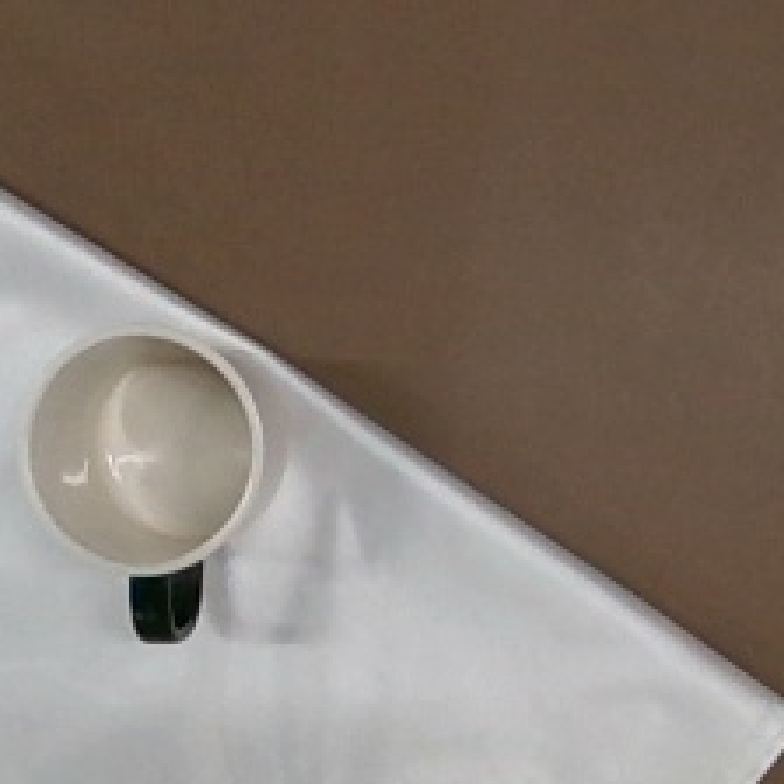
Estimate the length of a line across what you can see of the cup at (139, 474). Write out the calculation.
Actual span ≈ 9.8 cm
Opposite edges: (33, 420), (239, 526)
Span in the image = √((239 − 33)² + (526 − 420)²) = 232 px
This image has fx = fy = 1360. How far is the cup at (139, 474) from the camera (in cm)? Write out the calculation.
Distance from the camera = focal length × actual span / span in the image = 1360 × 9.8 / 232 = 57.4 cm
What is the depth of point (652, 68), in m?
0.593
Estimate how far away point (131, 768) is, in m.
0.599
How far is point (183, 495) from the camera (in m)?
0.595
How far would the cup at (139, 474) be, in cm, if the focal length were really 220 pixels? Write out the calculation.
Distance from the camera = focal length × actual span / span in the image = 220 × 9.8 / 232 = 9.3 cm
